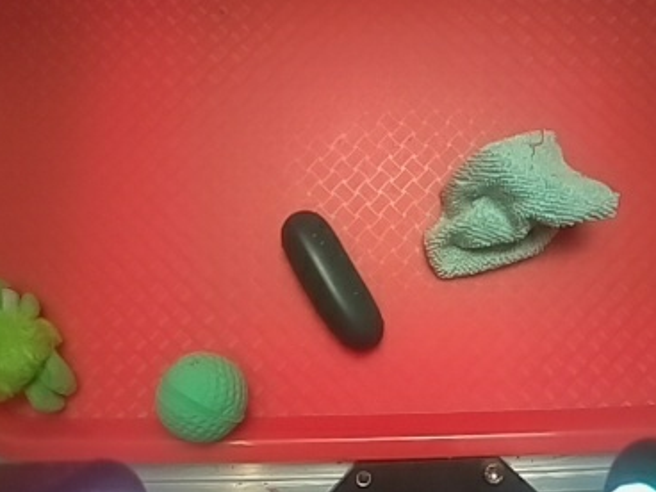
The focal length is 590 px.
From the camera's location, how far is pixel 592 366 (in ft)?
0.868

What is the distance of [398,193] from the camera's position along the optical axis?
0.928 ft

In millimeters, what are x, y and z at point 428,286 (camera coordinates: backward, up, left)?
(-275, -19, -47)

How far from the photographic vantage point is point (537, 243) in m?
0.262

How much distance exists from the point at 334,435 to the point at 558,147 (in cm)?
16.6

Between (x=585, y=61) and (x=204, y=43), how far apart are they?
19.0 cm

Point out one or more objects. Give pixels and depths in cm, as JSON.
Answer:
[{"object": "pale green dimpled ball", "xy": [200, 394], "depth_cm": 25.1}, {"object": "plastic pickle", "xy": [330, 280], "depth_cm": 26.4}, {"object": "crumpled light blue cloth", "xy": [512, 205], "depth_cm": 24.7}, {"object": "fuzzy yellow-green plush toy", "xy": [4, 343], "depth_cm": 26.3}]

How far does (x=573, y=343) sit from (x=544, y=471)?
0.200 feet

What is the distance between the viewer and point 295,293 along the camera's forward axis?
11.01 inches

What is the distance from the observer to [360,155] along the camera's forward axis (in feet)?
0.941

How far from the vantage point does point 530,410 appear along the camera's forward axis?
26.4cm

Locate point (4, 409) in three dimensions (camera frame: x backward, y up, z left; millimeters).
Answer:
(-276, -77, 154)

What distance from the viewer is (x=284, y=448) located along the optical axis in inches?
10.29

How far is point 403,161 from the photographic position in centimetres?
28.5

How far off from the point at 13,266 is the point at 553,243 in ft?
0.862
